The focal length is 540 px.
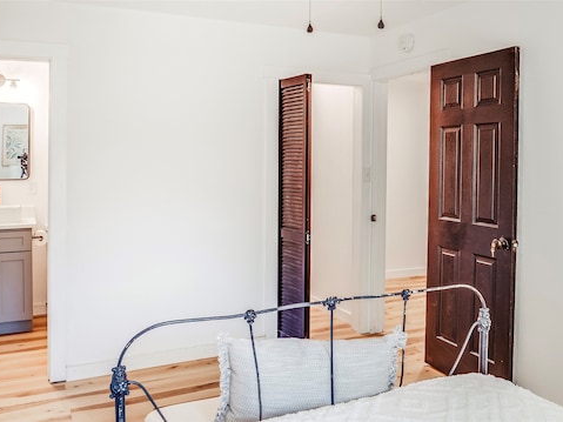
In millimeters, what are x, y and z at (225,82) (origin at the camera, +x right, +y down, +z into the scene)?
(-412, -933, 3901)

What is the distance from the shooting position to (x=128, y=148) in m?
3.59

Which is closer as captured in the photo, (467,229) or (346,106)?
(467,229)

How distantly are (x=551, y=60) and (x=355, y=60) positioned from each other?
5.54 feet

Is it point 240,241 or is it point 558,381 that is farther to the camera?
point 240,241

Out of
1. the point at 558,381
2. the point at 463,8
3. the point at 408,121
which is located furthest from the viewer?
the point at 408,121

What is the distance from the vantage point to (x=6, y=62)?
4503mm

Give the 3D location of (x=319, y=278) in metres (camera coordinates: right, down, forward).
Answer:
(0.37, 0.66, 5.34)

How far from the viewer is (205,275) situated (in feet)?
12.8

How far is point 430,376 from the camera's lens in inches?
144

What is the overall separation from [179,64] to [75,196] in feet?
3.81

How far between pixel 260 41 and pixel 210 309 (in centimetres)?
202

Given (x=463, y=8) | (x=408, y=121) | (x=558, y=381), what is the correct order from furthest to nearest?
(x=408, y=121) > (x=463, y=8) > (x=558, y=381)

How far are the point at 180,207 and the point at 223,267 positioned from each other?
0.56 meters

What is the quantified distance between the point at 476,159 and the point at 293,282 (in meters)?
1.49

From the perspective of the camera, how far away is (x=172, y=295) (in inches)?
150

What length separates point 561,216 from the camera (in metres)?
2.95

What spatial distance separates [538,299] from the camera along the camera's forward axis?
3.08m

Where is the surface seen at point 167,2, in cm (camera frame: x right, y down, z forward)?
(-74, -134, 343)

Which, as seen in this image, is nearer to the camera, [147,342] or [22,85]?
[147,342]

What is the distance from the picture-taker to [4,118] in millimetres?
4710

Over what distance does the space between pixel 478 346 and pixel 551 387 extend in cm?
43

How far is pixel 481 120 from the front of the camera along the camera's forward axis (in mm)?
3256
